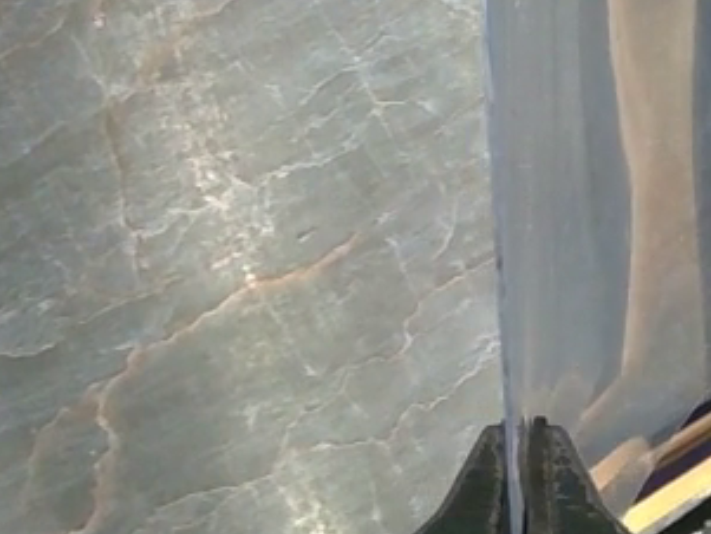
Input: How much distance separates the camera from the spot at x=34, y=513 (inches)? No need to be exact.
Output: approx. 11 in
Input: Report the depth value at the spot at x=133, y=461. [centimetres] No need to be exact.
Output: approx. 28 cm
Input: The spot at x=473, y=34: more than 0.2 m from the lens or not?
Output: yep
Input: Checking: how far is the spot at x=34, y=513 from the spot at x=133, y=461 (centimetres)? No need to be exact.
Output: approx. 3 cm
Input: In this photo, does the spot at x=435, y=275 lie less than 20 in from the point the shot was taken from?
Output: yep
